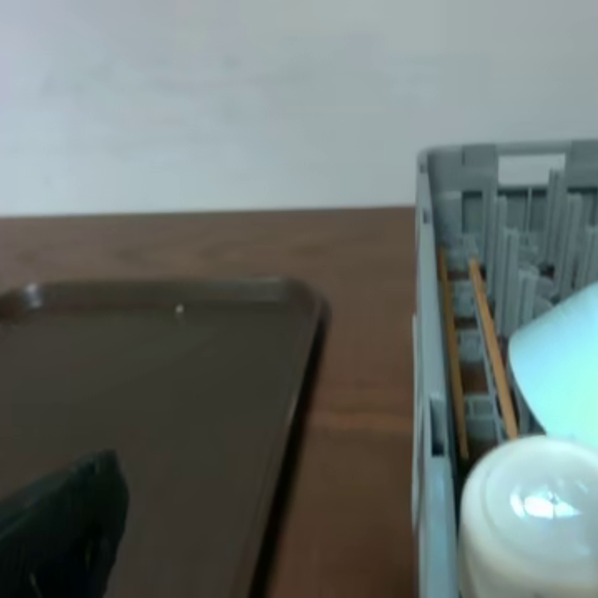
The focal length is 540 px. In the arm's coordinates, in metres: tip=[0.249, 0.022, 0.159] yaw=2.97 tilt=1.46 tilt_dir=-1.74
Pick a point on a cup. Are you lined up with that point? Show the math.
Cup: at (552, 524)
Spot straight below the gripper: below the image
Gap right in the image ≈ 0.046 m
Gap up in the image ≈ 0.040 m
Image right, in the arm's axes = (cos(yaw), sin(yaw)) = (cos(2.97), sin(2.97)) = (-0.985, 0.171)
Image up, in the arm's axes = (-sin(yaw), cos(yaw)) = (-0.171, -0.985)
Move = gap right × image right + gap up × image up = 0.046 × (-0.985, 0.171) + 0.040 × (-0.171, -0.985) = (-0.052, -0.032) m
New position = tip + move = (0.249, 0.022) + (-0.052, -0.032) = (0.197, -0.010) m
Distance to move = √((-0.052)² + (-0.032)²) = 0.061 m
Lined up (within 0.02 m)? 0.061 ≥ 0.02, so no
